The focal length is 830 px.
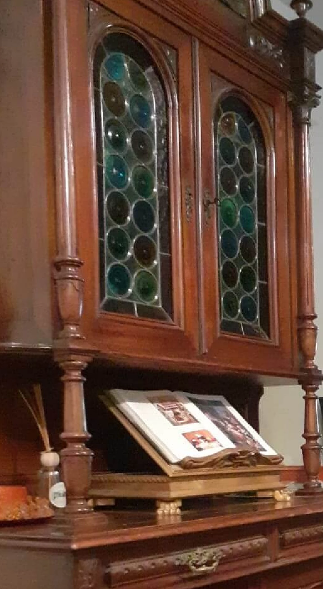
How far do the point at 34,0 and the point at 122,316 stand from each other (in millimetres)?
586

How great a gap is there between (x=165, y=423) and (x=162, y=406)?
0.07 meters

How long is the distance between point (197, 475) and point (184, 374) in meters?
0.41

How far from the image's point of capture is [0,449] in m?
1.59

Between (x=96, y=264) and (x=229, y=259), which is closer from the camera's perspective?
(x=96, y=264)

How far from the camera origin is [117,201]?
1.58 metres

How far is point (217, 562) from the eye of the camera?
144 centimetres

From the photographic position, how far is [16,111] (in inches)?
57.5

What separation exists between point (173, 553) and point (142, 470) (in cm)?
47

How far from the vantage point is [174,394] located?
1.81 meters

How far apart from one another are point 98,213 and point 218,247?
0.39 meters

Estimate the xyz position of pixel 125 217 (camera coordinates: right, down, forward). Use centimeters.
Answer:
(-7, -15, 160)

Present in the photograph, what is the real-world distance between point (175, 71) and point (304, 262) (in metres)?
0.59

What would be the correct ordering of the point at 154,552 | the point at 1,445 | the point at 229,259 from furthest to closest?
the point at 229,259, the point at 1,445, the point at 154,552

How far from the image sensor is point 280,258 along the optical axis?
2.01 m

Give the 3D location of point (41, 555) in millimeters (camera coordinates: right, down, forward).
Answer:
(-174, 379, 1208)

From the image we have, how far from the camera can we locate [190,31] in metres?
1.78

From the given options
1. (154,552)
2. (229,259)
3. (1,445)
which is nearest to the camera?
(154,552)

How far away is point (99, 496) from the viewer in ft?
5.27

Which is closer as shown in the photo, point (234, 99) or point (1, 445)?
point (1, 445)

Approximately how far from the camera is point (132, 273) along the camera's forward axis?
1.60 metres

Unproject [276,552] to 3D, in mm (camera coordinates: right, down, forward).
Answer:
(225, 506, 1630)
